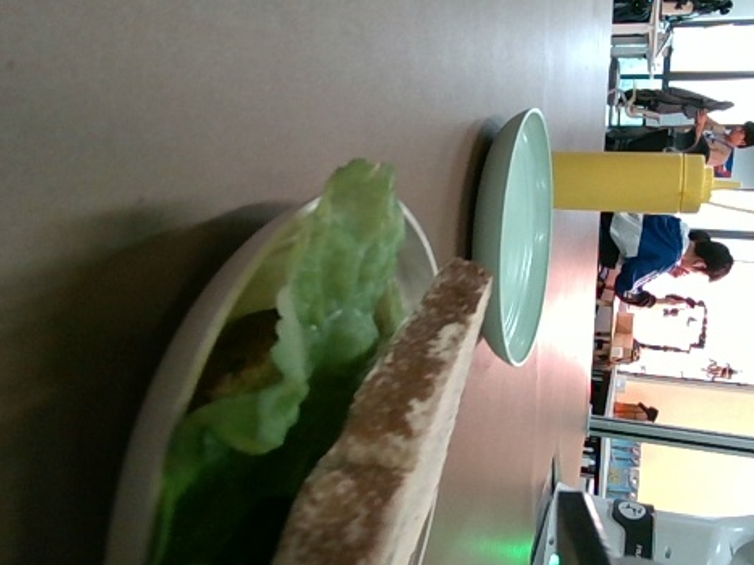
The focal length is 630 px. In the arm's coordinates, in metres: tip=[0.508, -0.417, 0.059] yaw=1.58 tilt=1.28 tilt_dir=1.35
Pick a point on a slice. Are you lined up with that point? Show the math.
Slice: at (364, 504)
Spot straight below the gripper: (424, 518)
Error right in the image ≈ -0.049 m
Error up in the image ≈ 0.040 m
Image right, in the arm's axes = (cos(yaw), sin(yaw)) = (cos(1.58), sin(1.58)) = (-0.009, 1.000)
Image up, in the arm's axes = (-sin(yaw), cos(yaw)) = (-1.000, -0.009)
Move = error right * image right + error up * image up = -0.049 * (-0.009, 1.000) + 0.040 * (-1.000, -0.009) = (-0.040, -0.049) m
Goal = tip + move = (0.508, -0.417) + (-0.040, -0.049) = (0.468, -0.466) m
Distance to move = sqrt((-0.040)^2 + (-0.049)^2) = 0.063 m
Lined up (within 0.02 m)? 0.063 >= 0.02, so no
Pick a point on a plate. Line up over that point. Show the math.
Plate: at (520, 205)
Spot straight below the gripper: (424, 518)
Error right in the image ≈ 0.409 m
Error up in the image ≈ 0.004 m
Image right, in the arm's axes = (cos(yaw), sin(yaw)) = (cos(1.58), sin(1.58)) = (-0.009, 1.000)
Image up, in the arm's axes = (-sin(yaw), cos(yaw)) = (-1.000, -0.009)
Move = error right * image right + error up * image up = 0.409 * (-0.009, 1.000) + 0.004 * (-1.000, -0.009) = (-0.008, 0.409) m
Goal = tip + move = (0.508, -0.417) + (-0.008, 0.409) = (0.500, -0.008) m
Distance to move = sqrt((-0.008)^2 + 0.409^2) = 0.409 m
Lined up before the move (within 0.02 m)? 0.409 >= 0.02, so no
